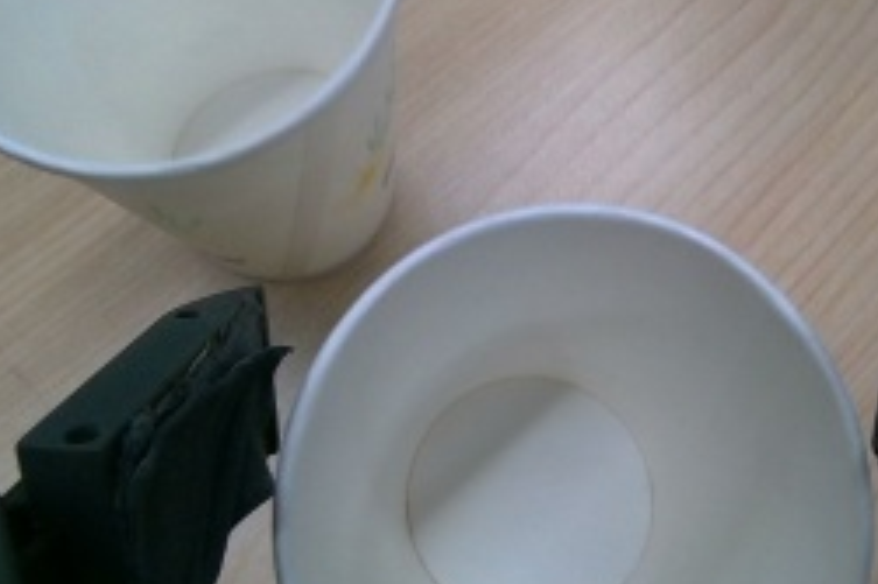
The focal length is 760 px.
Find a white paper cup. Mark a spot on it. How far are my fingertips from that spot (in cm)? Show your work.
Where the fingertips would meet: at (569, 362), depth ~ 11.2 cm
White paper cup: at (575, 498), depth ~ 14.0 cm
Ahead = object depth - fingertip depth = 14.0 - 11.2 = 2.8 cm
Right of the fingertips ~ 0.4 cm
Down from the fingertips ~ 2.7 cm
Total distance = sqrt(ahead**2 + right**2 + down**2) = sqrt(2.8**2 + 0.4**2 + 2.7**2) = 3.9 cm
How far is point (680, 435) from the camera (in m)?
0.124
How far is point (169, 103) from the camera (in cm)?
17.5
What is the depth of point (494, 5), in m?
0.195
